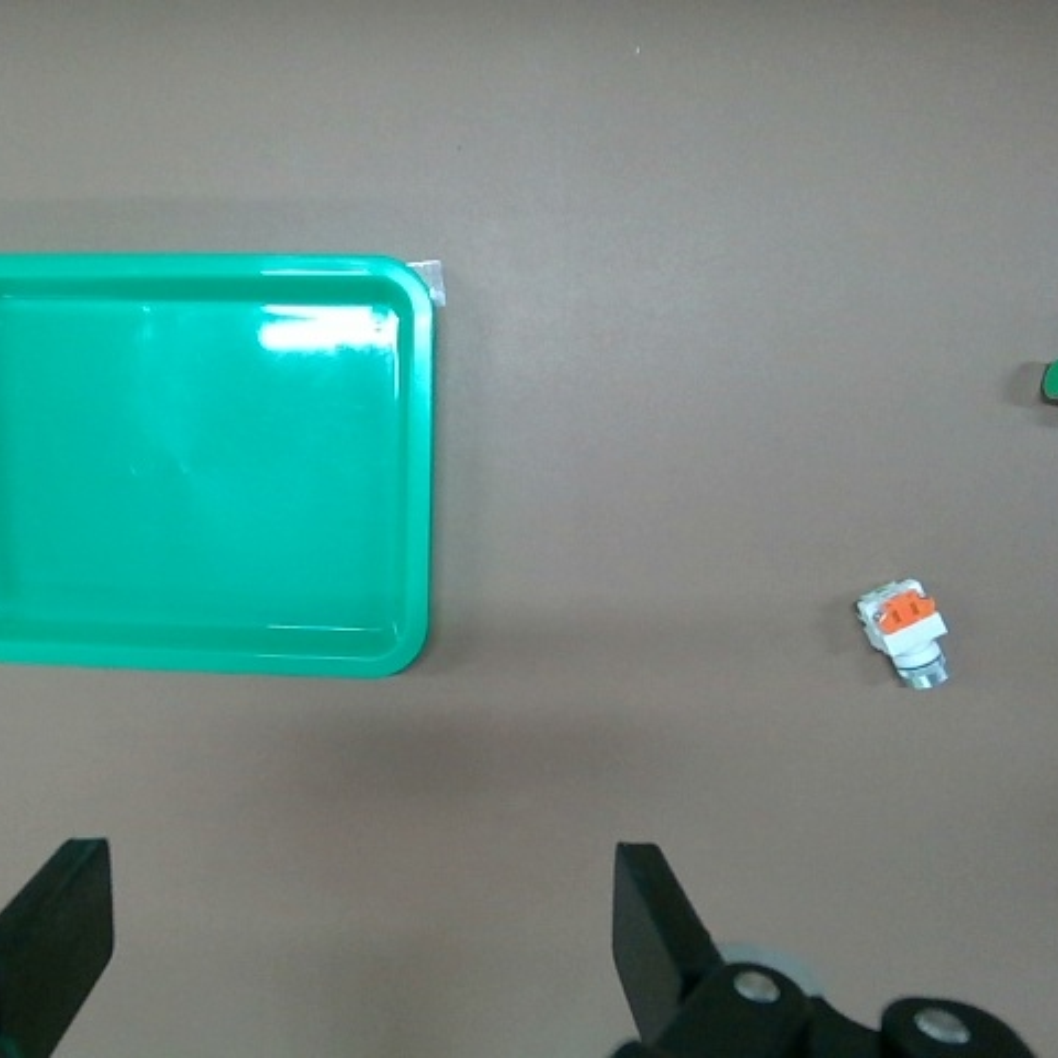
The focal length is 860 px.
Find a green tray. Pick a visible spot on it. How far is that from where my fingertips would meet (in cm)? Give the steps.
Where the fingertips would meet: pixel (365, 861), depth ≈ 16.4 cm
Green tray: pixel (181, 463), depth ≈ 56.8 cm
Forward = object depth − fingertip depth = 56.8 − 16.4 = 40.4 cm
Right of the fingertips ≈ -14.7 cm
Down from the fingertips ≈ -11.2 cm
Straight-line distance = √(forward² + right² + down²) = √(40.4² + (-14.7)² + (-11.2)²) = 44.4 cm
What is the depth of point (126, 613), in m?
0.58
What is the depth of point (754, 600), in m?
0.55
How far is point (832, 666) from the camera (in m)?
0.55
